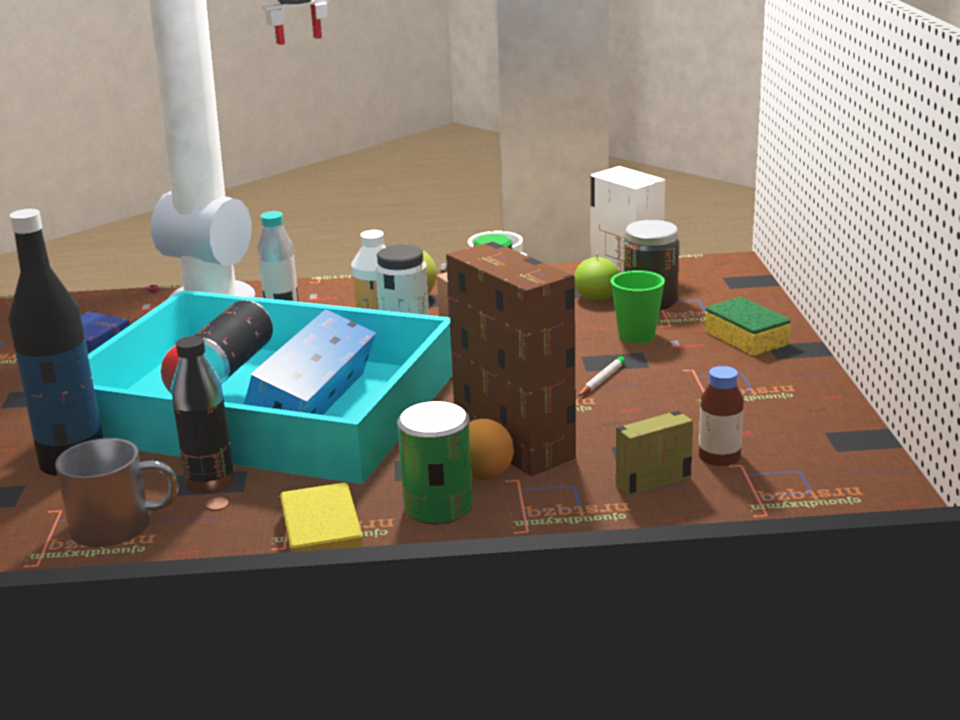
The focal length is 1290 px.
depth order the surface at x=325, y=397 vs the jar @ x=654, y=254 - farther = The jar @ x=654, y=254.
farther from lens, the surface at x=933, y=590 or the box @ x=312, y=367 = The box @ x=312, y=367.
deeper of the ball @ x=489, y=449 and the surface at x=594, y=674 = The ball @ x=489, y=449.
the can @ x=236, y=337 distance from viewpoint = 1.55 m.
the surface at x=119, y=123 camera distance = 4.59 m.
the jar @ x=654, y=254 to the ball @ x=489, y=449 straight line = 0.53 m.
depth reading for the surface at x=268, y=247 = 1.81 m.
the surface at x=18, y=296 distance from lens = 1.39 m.
